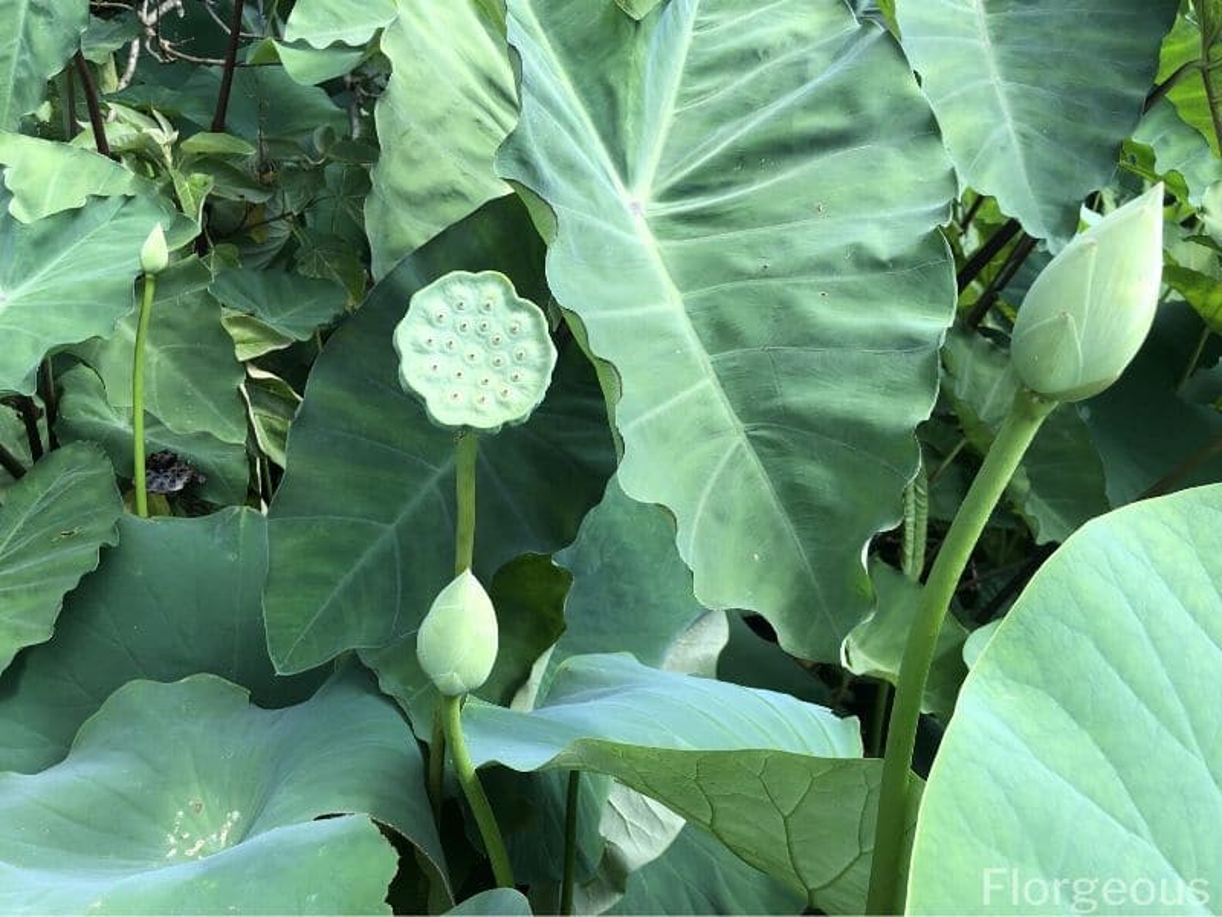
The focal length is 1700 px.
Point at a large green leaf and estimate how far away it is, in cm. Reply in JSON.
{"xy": [407, 469], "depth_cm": 126.0}
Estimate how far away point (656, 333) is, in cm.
115.1
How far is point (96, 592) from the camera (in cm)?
132.1
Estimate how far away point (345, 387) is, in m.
1.25
